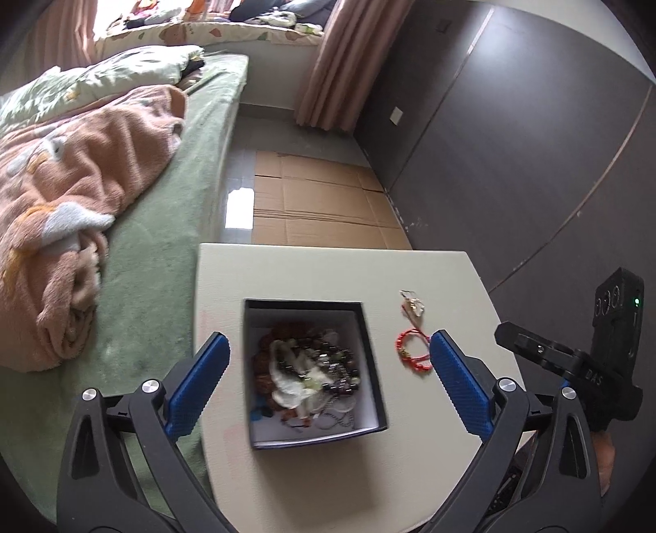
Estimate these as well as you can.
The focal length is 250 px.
Q1. Identify whichever of the spot at (224, 444) and the spot at (374, 53) lies farther from the camera.
A1. The spot at (374, 53)

Q2. The spot at (280, 308) — depth?
A2. 8 inches

Q3. How far away from the viewer does the spot at (335, 143) sit?
A3. 59 inches

Q4. What distance separates the spot at (354, 458) from the camera?
A4. 7 inches

Q5. Could you estimate how far the spot at (445, 108) is from the camera?
A5. 33 inches

